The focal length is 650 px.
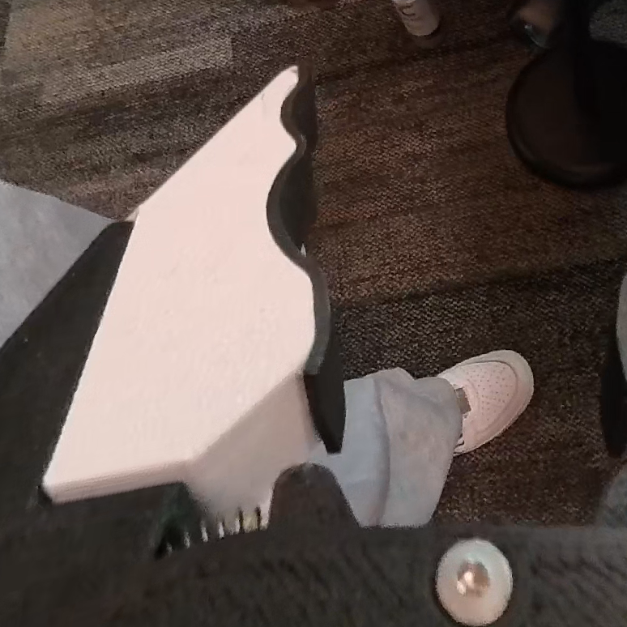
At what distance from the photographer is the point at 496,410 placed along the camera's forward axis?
0.877m

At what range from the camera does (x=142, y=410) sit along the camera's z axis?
77mm

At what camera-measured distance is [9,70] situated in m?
1.374

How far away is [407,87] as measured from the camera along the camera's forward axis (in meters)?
1.010

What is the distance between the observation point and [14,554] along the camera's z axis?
7.0 cm

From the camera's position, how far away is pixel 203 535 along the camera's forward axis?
3.07 inches

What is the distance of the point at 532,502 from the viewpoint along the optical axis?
892mm

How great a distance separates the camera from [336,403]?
85 millimetres
